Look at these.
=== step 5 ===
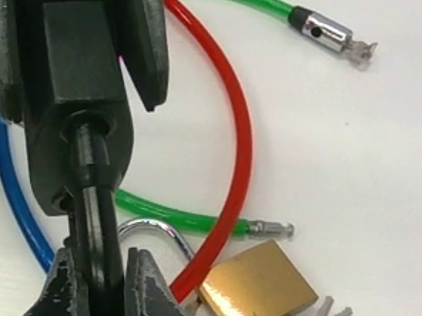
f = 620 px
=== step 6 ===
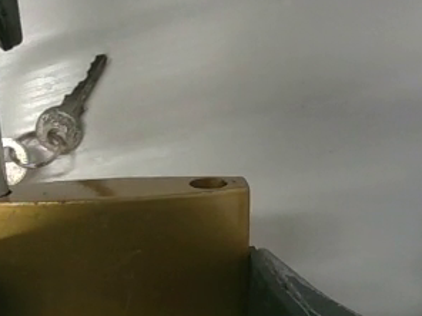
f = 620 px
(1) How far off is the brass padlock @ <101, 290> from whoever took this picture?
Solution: Looks like 12.8 cm.
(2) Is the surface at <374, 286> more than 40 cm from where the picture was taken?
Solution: No
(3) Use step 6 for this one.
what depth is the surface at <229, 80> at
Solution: The surface at <229, 80> sits about 19.0 cm away.
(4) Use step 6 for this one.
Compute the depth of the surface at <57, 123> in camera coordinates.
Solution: It's about 19.3 cm away.
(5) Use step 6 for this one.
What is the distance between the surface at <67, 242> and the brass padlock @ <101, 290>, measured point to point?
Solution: Just about 1.3 cm.
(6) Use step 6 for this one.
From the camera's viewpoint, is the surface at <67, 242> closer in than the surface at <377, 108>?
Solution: Yes
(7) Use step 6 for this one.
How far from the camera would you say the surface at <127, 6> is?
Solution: It's 19.5 cm away.
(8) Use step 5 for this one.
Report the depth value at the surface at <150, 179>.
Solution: I'd say 45.7 cm.
